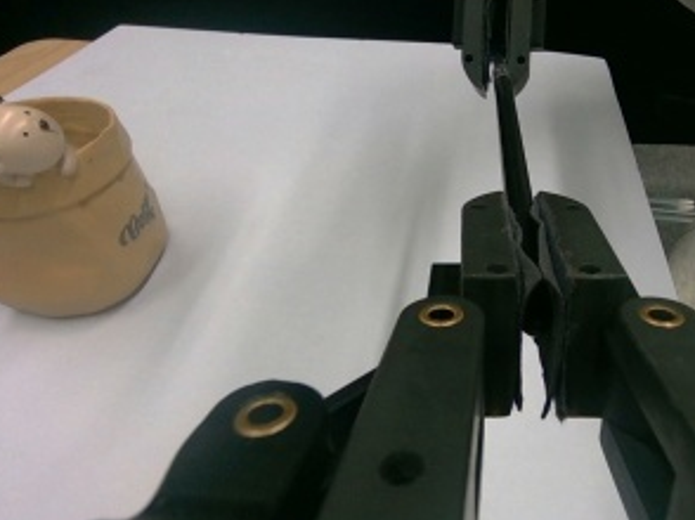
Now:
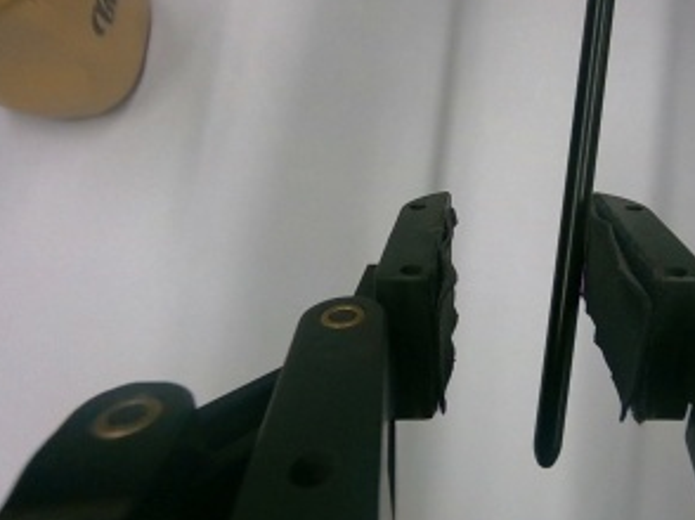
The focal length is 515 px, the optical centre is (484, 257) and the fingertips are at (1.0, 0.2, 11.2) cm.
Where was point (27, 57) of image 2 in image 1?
[56, 253]
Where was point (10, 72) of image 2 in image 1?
[35, 265]
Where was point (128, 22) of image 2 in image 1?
[146, 244]
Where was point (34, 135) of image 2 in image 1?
[26, 331]
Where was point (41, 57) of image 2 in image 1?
[67, 254]
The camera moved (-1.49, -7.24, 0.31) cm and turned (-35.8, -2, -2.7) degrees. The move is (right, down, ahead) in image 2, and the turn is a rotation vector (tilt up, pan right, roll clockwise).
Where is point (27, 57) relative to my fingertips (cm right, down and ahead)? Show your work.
Same point in image 1: (56, 253)
Lens distortion: small
Without the rotation = (56, 253) rotated by (35.8, 2, 2.7) degrees = (-7, -142)
Shift in y = -142 - 57 = -199 px
Pixels from centre = -142 - 257 = -399 px
Depth = (focal length · move down - pixels from centre · move ahead) / shift = (515 · (-7.24) - (-399) · 0.31) / (-199) = (-3728.6 - (-123.69)) / (-199) = -3604.91 / (-199) = 18.1 cm
Right of the camera ≈ -16.2 cm
Down from the camera ≈ -7.1 cm
From the fingertips = (right, down, depth) - fingertips = (-16.2, -7.1, 18.1) - (1.0, 0.2, 11.2) = (-17.2, -7.3, 6.9) cm
Between the fingers? no
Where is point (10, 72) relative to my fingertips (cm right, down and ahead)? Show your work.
Same point in image 1: (35, 265)
Lens distortion: small
Without the rotation = (35, 265) rotated by (35.8, 2, 2.7) degrees = (-24, -124)
Shift in y = -124 - 72 = -196 px
Pixels from centre = -124 - 257 = -381 px
Depth = (focal length · move down - pixels from centre · move ahead) / shift = (515 · (-7.24) - (-381) · 0.31) / (-196) = (-3728.6 - (-118.11)) / (-196) = -3610.49 / (-196) = 18.4 cm
Right of the camera ≈ -17.1 cm
Down from the camera ≈ -6.7 cm
From the fingertips = (right, down, depth) - fingertips = (-17.1, -6.7, 18.4) - (1.0, 0.2, 11.2) = (-18.1, -6.9, 7.2) cm
Between the fingers? no
